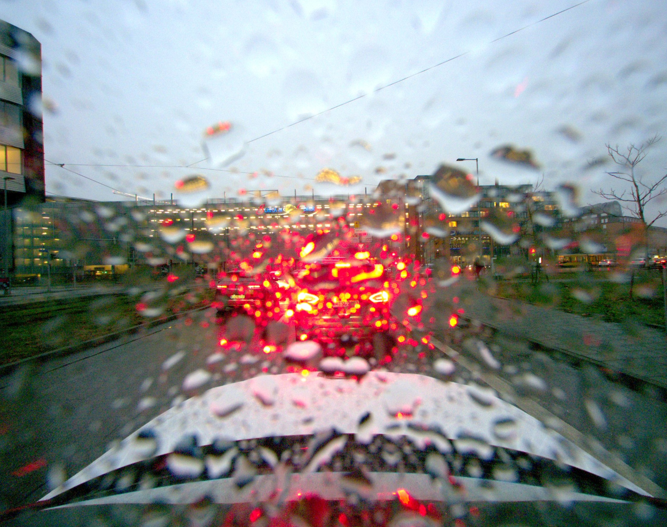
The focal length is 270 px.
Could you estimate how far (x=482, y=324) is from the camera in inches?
274

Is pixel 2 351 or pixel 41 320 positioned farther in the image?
pixel 41 320

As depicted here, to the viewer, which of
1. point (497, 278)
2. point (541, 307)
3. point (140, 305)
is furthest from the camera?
point (497, 278)

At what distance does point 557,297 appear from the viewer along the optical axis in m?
9.88

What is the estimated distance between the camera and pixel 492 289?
14.0 metres

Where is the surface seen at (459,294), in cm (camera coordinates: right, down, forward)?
(580, 141, 1246)

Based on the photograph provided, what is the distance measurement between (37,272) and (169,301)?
10320 centimetres

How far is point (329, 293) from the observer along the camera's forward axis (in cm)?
484

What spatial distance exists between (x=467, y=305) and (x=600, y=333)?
4204mm

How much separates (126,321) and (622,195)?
1582 centimetres

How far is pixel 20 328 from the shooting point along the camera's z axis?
7325 mm

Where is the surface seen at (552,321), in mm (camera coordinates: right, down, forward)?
(5309, 1387, 6540)

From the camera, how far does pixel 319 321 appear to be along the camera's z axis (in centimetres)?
470

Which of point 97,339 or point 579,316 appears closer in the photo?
point 97,339

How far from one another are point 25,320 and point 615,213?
19478 mm

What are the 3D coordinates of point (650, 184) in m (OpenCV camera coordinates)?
(9.45, -2.32, 8.10)

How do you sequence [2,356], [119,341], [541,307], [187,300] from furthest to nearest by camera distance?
[187,300] > [541,307] > [119,341] > [2,356]

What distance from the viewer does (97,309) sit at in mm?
10829

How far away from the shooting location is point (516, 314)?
755 cm

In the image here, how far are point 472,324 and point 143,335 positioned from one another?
852 centimetres

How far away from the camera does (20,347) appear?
5273 mm

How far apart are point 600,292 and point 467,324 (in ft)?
26.6

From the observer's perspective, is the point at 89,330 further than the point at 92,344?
Yes
